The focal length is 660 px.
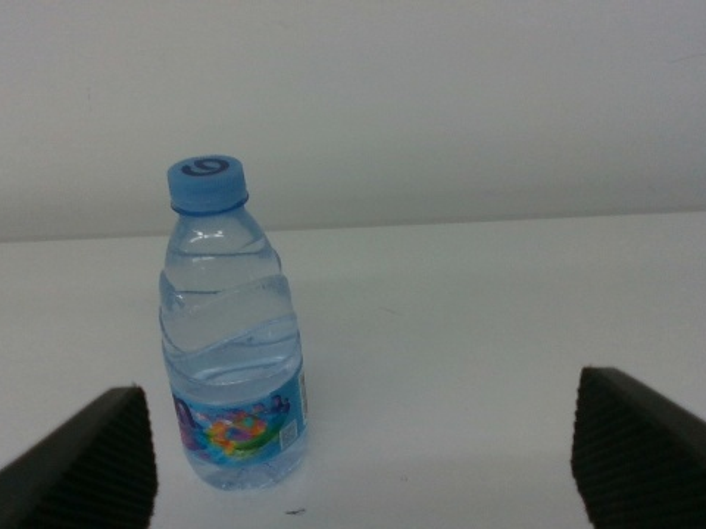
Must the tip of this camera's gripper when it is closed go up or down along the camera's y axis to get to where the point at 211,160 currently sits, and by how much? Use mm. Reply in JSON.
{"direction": "up", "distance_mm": 79}

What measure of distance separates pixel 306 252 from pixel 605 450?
0.460 m

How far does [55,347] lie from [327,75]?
1.043ft

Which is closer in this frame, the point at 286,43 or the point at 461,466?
the point at 461,466

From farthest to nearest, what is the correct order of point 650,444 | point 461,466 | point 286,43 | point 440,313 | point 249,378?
point 286,43
point 440,313
point 461,466
point 249,378
point 650,444

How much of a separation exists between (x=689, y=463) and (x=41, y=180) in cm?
63.5

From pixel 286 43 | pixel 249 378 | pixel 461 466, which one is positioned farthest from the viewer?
pixel 286 43

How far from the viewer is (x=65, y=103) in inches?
23.05

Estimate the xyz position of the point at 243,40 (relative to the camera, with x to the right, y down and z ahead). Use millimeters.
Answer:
(-94, -192, 567)

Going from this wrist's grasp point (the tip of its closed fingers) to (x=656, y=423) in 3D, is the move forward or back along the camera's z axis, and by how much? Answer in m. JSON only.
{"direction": "back", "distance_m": 0.021}

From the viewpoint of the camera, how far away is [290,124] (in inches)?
23.71

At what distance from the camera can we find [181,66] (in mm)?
575

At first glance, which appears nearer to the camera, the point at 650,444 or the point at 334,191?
the point at 650,444

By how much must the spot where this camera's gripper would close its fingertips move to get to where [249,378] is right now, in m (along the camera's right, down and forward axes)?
(-0.049, 0.018, 0.174)

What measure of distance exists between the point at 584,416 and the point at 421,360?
1.006 ft

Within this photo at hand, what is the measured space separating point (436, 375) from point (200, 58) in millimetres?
348

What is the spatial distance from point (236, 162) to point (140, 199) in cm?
37.0

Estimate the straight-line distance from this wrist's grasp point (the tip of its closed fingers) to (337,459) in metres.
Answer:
0.238

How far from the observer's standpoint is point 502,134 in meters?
0.616

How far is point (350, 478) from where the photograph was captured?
335 millimetres

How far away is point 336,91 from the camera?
1.939 feet

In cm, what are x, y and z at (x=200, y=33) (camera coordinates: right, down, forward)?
(-12.9, -19.7, 56.3)

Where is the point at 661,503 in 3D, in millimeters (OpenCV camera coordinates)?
(39, 31, 87)

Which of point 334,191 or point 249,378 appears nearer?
point 249,378

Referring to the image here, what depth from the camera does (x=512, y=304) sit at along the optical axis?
1.556 ft

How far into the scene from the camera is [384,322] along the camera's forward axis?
456 mm

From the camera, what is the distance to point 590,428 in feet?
0.363
